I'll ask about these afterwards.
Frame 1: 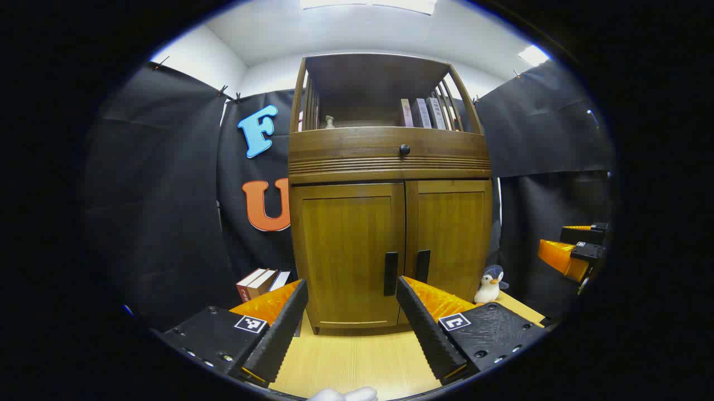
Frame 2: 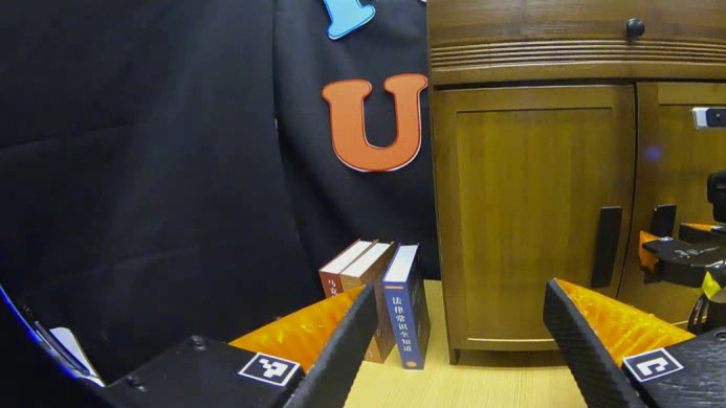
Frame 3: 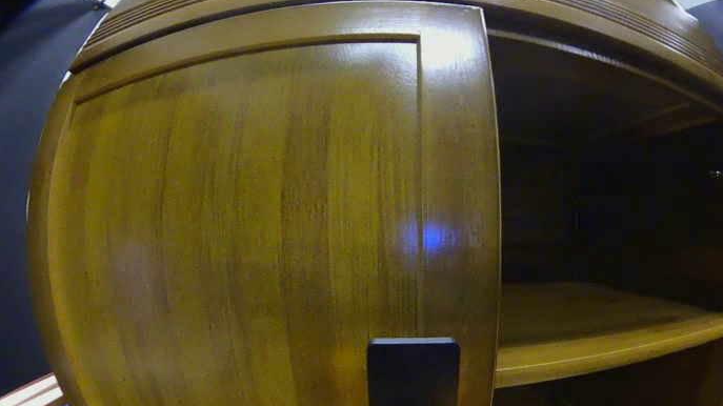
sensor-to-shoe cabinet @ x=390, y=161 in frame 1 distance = 0.408 meters
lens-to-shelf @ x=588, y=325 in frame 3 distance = 0.195 meters
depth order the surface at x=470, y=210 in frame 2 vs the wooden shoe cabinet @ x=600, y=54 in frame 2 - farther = The surface at x=470, y=210 in frame 2
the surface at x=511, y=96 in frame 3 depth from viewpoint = 0.267 meters
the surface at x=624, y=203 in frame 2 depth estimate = 0.352 meters
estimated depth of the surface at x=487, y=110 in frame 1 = 0.855 meters
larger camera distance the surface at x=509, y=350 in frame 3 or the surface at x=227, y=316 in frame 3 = The surface at x=509, y=350 in frame 3
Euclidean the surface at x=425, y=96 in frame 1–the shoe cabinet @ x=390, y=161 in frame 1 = 0.638 meters
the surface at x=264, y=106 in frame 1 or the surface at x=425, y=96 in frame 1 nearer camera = The surface at x=425, y=96 in frame 1
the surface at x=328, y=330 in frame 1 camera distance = 0.499 meters
